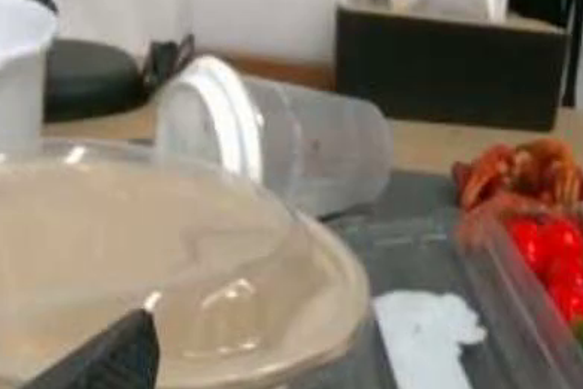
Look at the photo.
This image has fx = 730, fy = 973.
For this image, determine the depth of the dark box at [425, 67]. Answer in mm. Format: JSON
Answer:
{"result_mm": 699}
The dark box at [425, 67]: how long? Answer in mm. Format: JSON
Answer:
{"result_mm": 219}
